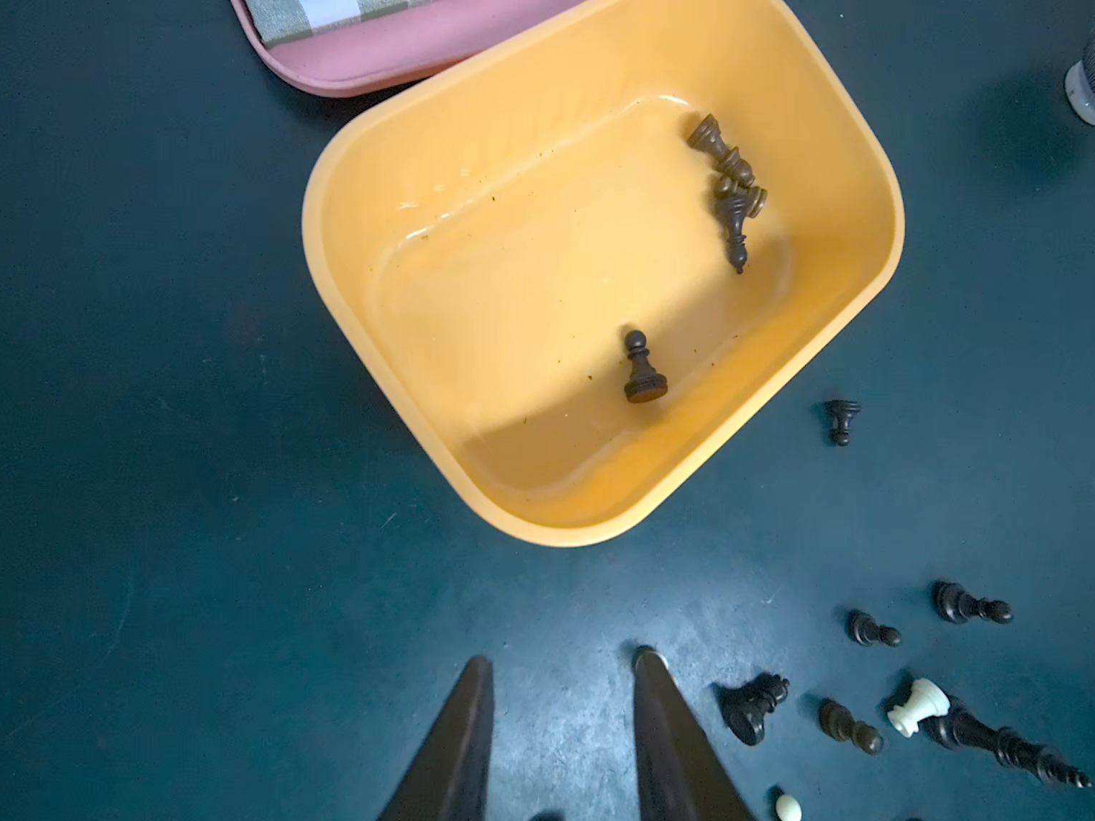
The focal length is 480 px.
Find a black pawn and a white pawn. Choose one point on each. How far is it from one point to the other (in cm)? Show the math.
Black pawn: pixel (647, 384), depth ≈ 23.9 cm
White pawn: pixel (925, 702), depth ≈ 25.1 cm
Difference in the image plane ≈ 21.3 cm
Depth difference = 25.1 - 23.9 = 1.2 cm
Straight-line distance = √(difference in the image plane² + depth difference²) = √(21.3² + 1.2²) = 21.3 cm
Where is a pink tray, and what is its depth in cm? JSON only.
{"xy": [388, 51], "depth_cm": 23.2}
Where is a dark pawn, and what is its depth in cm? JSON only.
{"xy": [959, 606], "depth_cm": 26.7}
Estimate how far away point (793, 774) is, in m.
0.239
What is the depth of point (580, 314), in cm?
24.2
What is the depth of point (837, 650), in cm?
25.5
